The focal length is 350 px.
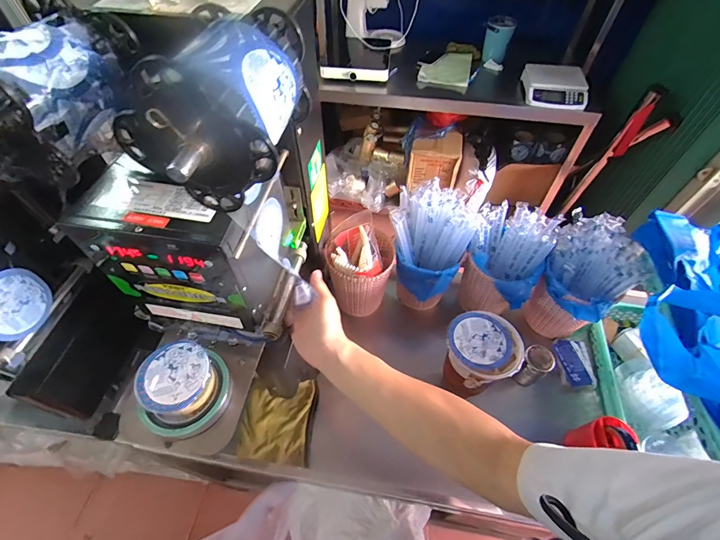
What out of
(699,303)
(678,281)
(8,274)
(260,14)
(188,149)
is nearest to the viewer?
(188,149)

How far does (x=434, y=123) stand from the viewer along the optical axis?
1.699 m

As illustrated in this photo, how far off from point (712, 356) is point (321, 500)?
78.3cm

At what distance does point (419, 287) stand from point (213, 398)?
1.350ft

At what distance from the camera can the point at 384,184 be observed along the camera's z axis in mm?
1905

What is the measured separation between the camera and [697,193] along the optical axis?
1.411 meters

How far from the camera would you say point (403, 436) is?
425mm

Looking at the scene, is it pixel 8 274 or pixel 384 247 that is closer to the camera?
pixel 8 274

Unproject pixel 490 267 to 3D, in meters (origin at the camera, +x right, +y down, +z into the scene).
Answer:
(0.271, -0.005, 0.733)

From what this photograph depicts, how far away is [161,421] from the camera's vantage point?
1.576 feet

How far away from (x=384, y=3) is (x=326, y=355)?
69.74 inches

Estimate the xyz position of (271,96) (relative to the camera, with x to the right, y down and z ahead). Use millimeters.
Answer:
(-75, -148, 300)

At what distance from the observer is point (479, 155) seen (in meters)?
1.718

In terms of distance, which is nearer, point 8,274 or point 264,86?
point 264,86

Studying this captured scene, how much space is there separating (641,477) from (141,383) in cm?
52.9

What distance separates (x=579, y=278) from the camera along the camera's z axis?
2.169 ft

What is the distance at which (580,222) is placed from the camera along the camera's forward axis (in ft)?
2.116

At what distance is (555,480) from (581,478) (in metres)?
0.026

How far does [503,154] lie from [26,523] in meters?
2.481

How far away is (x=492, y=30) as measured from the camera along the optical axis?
1.481m

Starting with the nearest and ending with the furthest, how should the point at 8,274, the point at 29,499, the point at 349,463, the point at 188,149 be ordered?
the point at 188,149 → the point at 8,274 → the point at 349,463 → the point at 29,499

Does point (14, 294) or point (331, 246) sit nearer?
point (14, 294)

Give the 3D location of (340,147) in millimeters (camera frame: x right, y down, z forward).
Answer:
(-112, -699, 2021)
